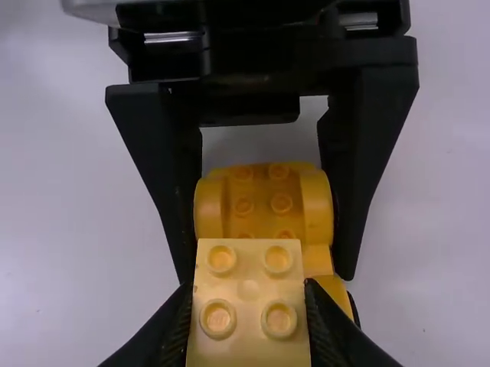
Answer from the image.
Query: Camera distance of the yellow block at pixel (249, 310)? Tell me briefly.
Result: The camera is 82 mm from the yellow block at pixel (249, 310).
